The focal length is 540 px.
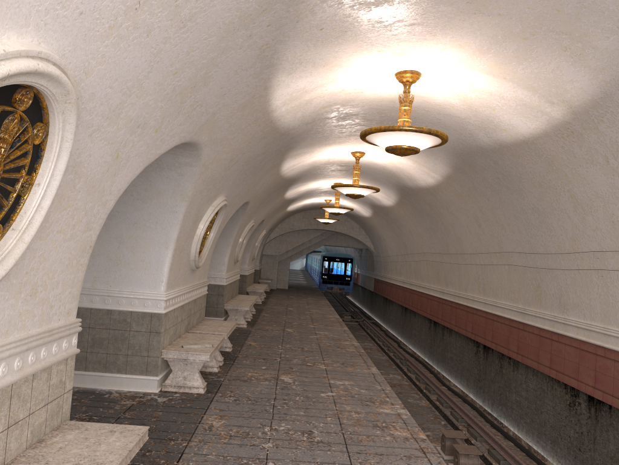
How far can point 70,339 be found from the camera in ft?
12.7

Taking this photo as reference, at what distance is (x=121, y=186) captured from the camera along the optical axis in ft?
13.5

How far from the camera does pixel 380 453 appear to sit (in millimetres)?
5143

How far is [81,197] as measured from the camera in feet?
11.5

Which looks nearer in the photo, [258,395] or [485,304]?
[258,395]

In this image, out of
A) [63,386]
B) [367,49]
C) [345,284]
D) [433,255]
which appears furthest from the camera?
[345,284]

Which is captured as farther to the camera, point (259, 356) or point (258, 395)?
point (259, 356)

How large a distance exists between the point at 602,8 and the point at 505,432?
24.5ft

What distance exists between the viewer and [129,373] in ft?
21.7

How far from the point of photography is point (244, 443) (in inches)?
201

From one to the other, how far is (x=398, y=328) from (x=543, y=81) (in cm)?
1564

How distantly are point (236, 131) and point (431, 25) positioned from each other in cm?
241

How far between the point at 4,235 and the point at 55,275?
0.83 m

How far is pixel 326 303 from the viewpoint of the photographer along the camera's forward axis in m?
21.2

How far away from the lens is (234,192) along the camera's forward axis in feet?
29.8

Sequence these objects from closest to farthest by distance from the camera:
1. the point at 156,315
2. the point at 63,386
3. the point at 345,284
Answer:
1. the point at 63,386
2. the point at 156,315
3. the point at 345,284

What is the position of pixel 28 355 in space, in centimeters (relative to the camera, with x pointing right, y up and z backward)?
(-171, -74, -326)

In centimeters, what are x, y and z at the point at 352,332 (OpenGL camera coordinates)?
(176, -404, -2178)

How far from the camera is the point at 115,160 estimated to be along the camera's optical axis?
3760 millimetres

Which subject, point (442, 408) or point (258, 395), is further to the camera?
point (442, 408)

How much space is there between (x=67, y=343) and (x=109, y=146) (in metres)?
1.44

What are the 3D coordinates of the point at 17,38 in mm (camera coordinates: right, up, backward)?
(-1180, 782, -2164)

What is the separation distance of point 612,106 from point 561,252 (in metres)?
3.14
